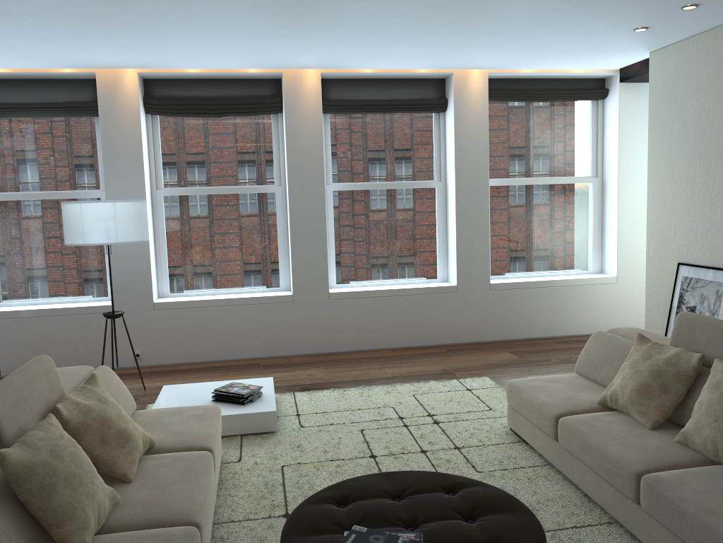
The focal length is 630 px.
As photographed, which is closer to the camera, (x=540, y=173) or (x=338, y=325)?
(x=338, y=325)

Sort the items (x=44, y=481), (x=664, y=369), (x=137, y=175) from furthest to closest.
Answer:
(x=137, y=175) → (x=664, y=369) → (x=44, y=481)

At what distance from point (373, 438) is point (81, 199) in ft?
14.0

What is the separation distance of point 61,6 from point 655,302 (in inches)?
225

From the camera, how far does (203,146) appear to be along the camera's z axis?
22.3ft

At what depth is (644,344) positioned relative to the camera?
371 centimetres

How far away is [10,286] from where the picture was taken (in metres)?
6.58

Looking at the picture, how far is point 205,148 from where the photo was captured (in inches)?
268

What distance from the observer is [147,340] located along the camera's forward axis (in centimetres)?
655

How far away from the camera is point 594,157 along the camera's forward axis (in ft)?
24.8

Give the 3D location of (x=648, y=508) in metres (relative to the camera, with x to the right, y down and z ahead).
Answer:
(1.28, 1.05, 2.78)

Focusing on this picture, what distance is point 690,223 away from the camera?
5.66 meters

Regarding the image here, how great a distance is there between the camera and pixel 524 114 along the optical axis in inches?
290

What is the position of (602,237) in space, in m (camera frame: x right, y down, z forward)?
(2.94, -0.41, 7.63)

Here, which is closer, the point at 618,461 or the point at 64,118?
the point at 618,461

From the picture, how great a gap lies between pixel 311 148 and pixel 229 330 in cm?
212

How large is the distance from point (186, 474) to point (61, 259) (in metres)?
4.49

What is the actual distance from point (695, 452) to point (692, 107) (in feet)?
12.1

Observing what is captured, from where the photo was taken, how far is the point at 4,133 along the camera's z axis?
21.2 ft

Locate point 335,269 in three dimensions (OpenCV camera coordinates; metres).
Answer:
(-0.29, -0.02, 7.14)

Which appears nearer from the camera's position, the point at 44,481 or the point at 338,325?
the point at 44,481

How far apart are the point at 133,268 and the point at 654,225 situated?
5260 mm

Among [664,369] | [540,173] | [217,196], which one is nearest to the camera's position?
[664,369]
